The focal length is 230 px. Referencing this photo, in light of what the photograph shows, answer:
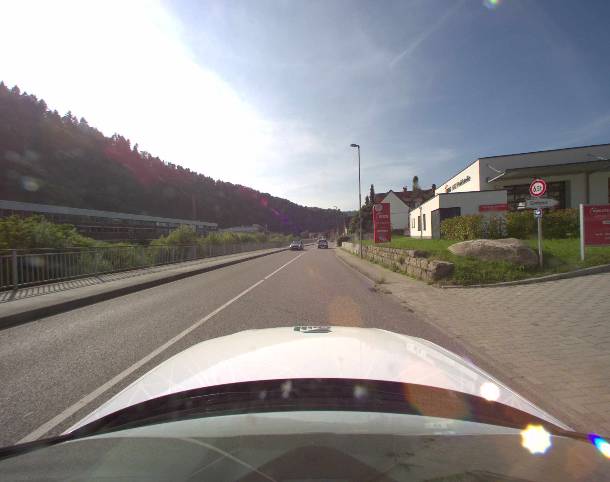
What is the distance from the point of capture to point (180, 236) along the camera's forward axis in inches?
2133

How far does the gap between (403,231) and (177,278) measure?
3998 centimetres

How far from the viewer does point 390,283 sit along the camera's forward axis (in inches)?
296

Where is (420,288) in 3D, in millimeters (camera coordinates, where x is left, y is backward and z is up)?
(-3178, -6540, -1387)

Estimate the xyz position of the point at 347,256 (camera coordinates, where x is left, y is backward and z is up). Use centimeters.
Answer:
(-318, -1921, -142)

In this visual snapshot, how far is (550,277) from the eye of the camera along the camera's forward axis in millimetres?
5608

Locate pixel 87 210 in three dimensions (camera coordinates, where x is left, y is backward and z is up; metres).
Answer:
(53.57, -55.19, 7.06)

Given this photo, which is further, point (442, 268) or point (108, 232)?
point (108, 232)

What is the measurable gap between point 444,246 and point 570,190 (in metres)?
16.3

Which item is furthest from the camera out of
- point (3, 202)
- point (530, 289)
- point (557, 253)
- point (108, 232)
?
point (108, 232)

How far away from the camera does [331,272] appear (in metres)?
10.9

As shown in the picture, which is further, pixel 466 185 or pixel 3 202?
pixel 3 202

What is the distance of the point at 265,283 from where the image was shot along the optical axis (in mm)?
8356

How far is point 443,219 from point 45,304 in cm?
1944

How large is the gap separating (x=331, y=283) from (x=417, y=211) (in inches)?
813

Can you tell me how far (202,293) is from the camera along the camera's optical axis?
6754 mm

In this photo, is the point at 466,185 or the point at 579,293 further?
the point at 466,185

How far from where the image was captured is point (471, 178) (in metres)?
19.5

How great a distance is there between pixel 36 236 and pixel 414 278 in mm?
42403

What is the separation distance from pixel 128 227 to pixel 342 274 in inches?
3074

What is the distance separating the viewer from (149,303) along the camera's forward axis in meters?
5.79

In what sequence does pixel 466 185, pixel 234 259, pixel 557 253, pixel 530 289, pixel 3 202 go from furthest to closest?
pixel 3 202 > pixel 466 185 > pixel 234 259 > pixel 557 253 > pixel 530 289

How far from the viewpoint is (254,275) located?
10.3 meters
